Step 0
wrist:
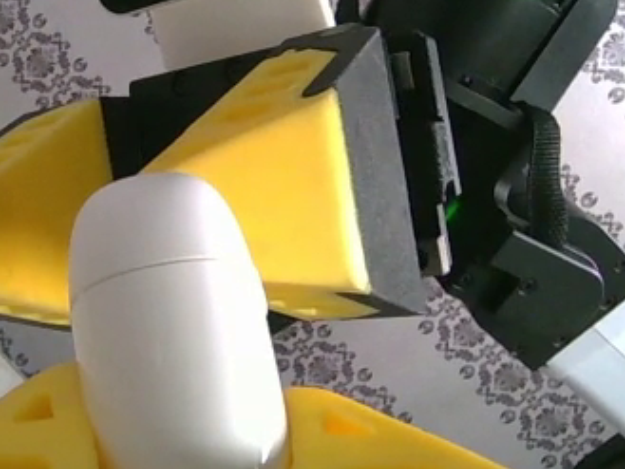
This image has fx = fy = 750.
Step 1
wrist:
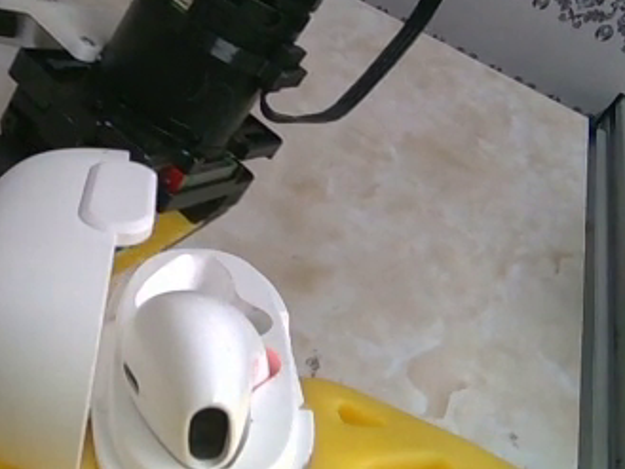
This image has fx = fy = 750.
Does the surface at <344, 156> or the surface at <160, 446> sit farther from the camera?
The surface at <344, 156>
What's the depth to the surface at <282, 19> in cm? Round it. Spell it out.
Twenty-three centimetres
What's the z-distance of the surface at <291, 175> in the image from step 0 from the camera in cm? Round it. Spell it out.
Twelve centimetres
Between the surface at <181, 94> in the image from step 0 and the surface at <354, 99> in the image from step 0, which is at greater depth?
The surface at <181, 94> in the image from step 0
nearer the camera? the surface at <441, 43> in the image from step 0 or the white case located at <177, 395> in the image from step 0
The white case located at <177, 395> in the image from step 0
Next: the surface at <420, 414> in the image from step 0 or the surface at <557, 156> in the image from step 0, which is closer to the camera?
The surface at <557, 156> in the image from step 0
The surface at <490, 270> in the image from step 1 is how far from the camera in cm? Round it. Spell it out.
Forty-six centimetres
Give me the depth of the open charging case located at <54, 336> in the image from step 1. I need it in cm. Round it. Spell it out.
Six centimetres
